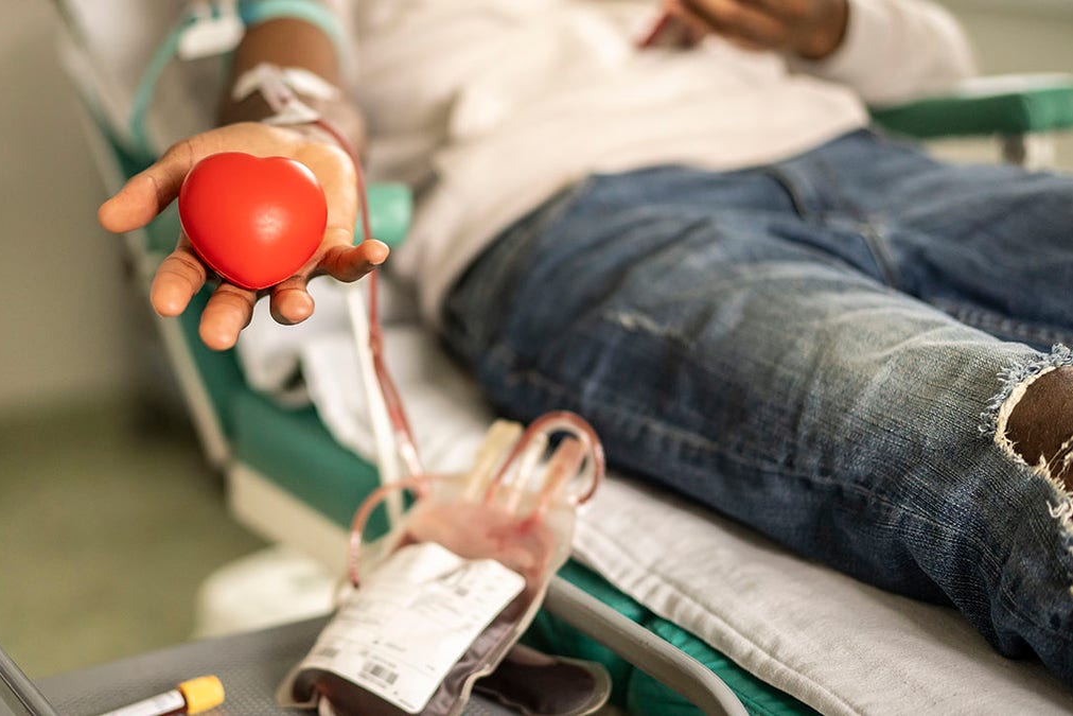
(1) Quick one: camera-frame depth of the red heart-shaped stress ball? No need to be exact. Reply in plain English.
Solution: The depth is 78 cm.
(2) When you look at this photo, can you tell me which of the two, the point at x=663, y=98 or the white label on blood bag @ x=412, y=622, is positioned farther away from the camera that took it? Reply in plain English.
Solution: Farther: the point at x=663, y=98
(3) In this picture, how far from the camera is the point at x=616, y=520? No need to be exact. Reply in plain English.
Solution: Roughly 101 cm.
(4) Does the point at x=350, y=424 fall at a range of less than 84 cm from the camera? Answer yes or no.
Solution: no
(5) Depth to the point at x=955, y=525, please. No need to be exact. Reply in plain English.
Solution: Looks like 84 cm.
